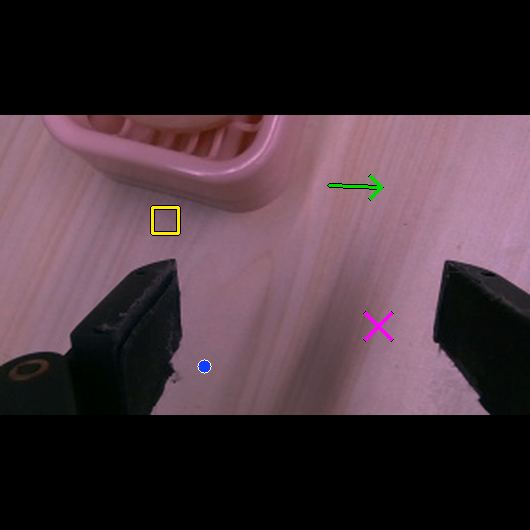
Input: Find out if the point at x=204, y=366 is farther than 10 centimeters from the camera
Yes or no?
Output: Yes.
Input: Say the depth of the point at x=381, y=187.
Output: ~14.5 centimeters.
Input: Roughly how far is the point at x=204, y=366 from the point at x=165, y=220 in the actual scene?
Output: ~5.9 centimeters.
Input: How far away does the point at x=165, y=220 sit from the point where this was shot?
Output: ~15.3 centimeters.
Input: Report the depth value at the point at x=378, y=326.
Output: ~14.1 centimeters.
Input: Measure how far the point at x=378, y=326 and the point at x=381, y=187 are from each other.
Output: ~5.3 centimeters.
